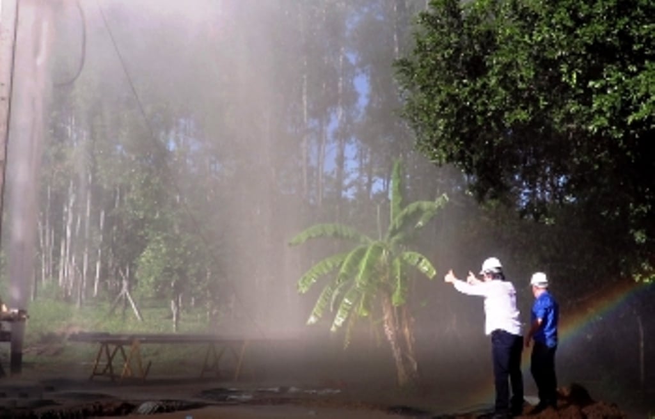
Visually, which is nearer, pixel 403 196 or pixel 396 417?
pixel 396 417

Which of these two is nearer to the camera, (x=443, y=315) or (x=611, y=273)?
(x=611, y=273)

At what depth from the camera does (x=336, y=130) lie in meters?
42.9

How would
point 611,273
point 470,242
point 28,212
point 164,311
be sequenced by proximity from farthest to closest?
1. point 164,311
2. point 470,242
3. point 28,212
4. point 611,273

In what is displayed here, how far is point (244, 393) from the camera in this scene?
1570 centimetres

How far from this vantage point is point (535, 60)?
32.8 feet

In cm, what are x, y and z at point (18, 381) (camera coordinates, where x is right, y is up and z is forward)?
(-717, -400, 1714)

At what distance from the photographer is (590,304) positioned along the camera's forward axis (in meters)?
19.4

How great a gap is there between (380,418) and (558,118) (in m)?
5.53

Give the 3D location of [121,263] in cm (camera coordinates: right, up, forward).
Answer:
(-1135, -296, 4059)

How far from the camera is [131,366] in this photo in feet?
83.4

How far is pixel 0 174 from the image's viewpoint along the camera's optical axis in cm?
1245

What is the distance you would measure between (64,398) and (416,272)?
41.3 feet

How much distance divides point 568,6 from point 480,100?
2034 mm

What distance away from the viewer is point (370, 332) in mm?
25391

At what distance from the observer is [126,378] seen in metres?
18.2

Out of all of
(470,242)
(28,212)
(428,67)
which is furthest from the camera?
(470,242)

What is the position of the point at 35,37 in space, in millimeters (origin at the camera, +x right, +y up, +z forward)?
(-8156, 4806, 20609)

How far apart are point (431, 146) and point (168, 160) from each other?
1223 inches

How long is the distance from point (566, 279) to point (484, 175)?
7195 mm

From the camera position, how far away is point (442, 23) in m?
12.0

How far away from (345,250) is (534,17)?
2523 cm
